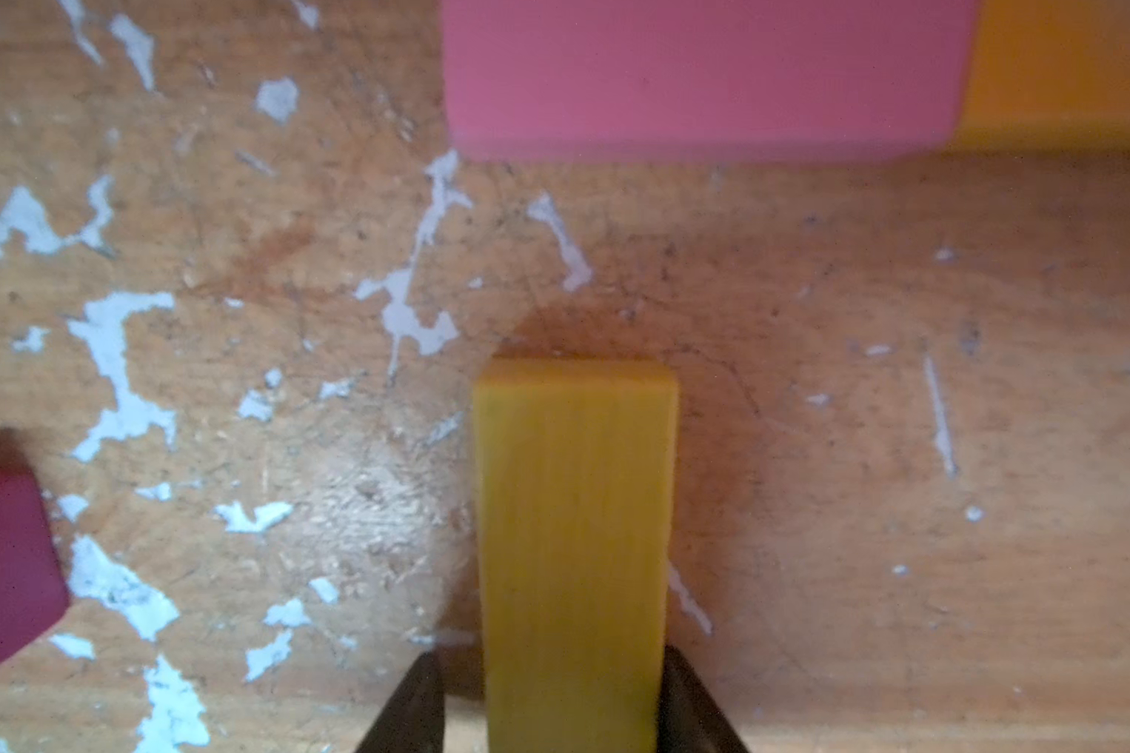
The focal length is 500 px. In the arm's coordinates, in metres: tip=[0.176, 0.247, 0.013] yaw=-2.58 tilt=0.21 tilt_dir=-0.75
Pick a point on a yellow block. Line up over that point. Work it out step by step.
Yellow block: pixel (598, 693)
Spot straight below the gripper: (552, 681)
Gap right in the image ≈ 0.008 m
Gap up in the image ≈ 0.010 m, after correcting for the viewing angle (in raw pixels, the point is below the landing spot)
Image right, in the arm's axes = (cos(yaw), sin(yaw)) = (cos(-2.58), sin(-2.58)) = (-0.846, -0.533)
Image up, in the arm's axes = (-sin(yaw), cos(yaw)) = (0.533, -0.846)
Move = gap right · image right + gap up · image up = 0.008 · (-0.846, -0.533) + 0.010 · (0.533, -0.846) = (-0.001, -0.013) m
New position = tip + move = (0.176, 0.247) + (-0.001, -0.013) = (0.175, 0.234) m
Length of the move = √((-0.001)² + (-0.013)²) = 0.013 m
Already lined up (within 0.02 m)? 0.013 < 0.02, so yes
